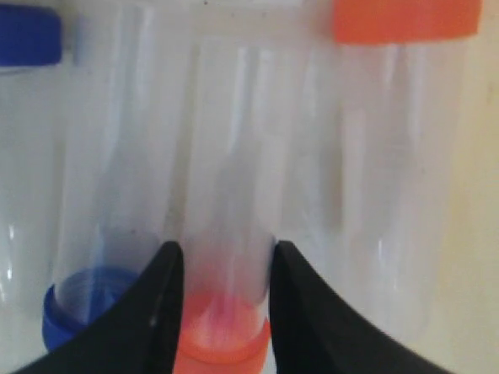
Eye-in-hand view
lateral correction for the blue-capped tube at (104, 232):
Left: 3.6 centimeters
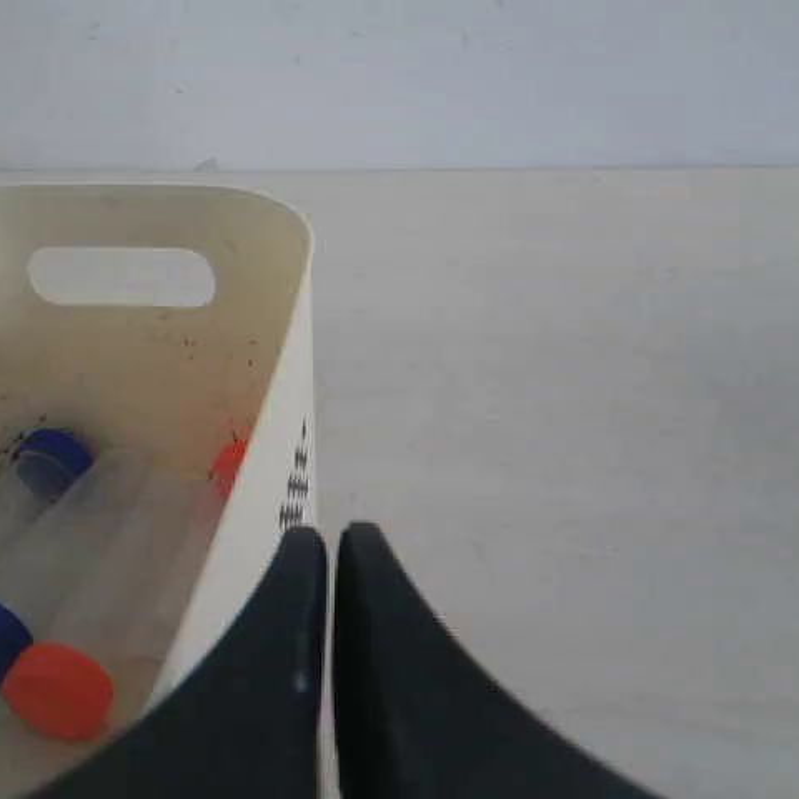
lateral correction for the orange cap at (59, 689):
Left: 8.8 centimeters
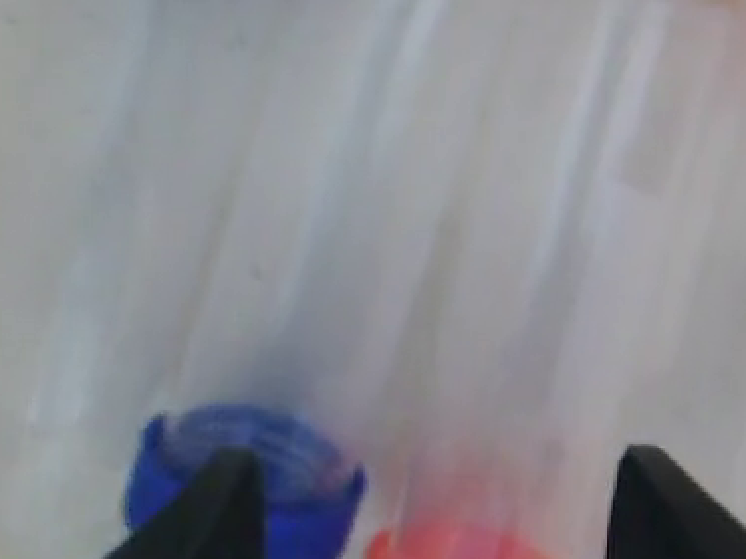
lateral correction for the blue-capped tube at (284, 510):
Left: 2.2 centimeters
